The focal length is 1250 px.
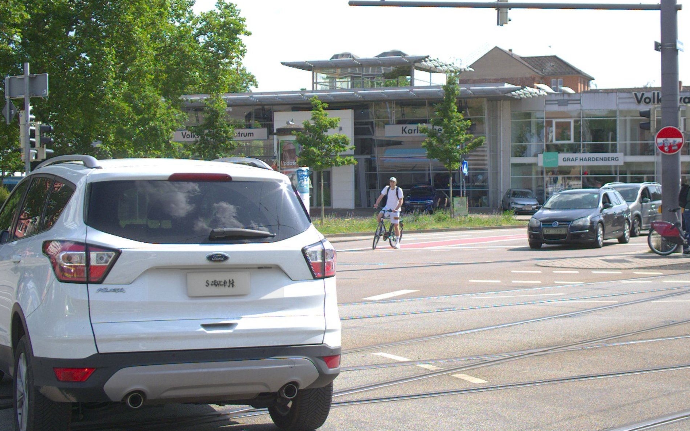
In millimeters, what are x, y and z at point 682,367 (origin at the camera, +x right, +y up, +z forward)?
(2816, -1262, 10464)

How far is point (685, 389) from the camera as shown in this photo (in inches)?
362

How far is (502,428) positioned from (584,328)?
5829 millimetres

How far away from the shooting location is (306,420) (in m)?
7.40

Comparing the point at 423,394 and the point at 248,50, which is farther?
the point at 248,50

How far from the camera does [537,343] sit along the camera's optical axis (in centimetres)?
1203

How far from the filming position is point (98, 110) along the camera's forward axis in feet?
194

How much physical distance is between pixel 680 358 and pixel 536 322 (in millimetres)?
3315

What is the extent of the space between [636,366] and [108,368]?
5.68 m

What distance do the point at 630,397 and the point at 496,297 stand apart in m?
8.21

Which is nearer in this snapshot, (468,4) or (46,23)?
(468,4)

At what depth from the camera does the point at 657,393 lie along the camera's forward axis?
9.04 meters

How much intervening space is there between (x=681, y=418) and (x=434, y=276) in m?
12.4

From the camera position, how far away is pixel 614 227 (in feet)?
99.5

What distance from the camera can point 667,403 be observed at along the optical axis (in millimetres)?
8676

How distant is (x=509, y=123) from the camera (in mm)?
77536

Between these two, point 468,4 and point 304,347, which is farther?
point 468,4

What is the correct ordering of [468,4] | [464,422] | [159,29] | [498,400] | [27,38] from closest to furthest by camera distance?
[464,422]
[498,400]
[468,4]
[27,38]
[159,29]

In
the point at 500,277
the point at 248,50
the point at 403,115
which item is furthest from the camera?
the point at 403,115

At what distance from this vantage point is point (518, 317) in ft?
47.4

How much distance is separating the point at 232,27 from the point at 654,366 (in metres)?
47.6

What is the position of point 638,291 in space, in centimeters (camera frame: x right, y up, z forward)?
(421, -108, 1796)

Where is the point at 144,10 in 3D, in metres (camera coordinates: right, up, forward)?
(-8.29, 8.40, 51.56)
